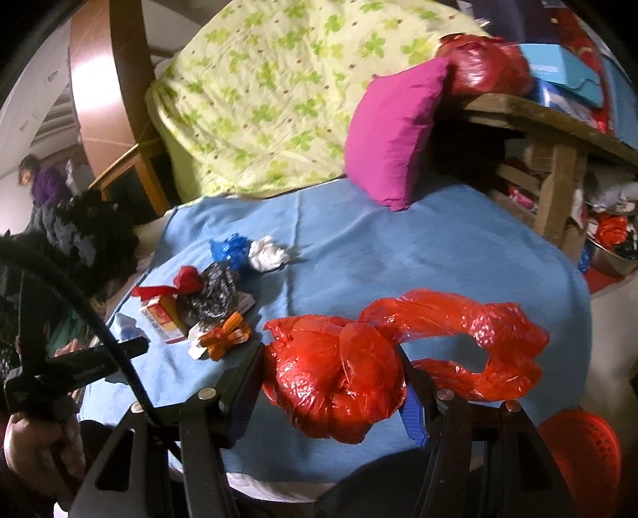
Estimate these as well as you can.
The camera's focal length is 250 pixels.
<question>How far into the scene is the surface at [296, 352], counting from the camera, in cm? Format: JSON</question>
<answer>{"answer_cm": 9.8}</answer>
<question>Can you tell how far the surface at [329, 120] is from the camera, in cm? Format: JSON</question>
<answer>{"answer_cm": 88.0}</answer>
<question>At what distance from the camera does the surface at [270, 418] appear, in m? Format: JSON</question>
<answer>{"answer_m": 0.218}</answer>
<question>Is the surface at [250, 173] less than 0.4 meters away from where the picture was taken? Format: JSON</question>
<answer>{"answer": false}</answer>
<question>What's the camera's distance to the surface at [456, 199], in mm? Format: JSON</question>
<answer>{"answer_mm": 486}</answer>
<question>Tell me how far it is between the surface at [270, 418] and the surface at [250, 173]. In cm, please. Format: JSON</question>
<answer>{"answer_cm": 91.1}</answer>
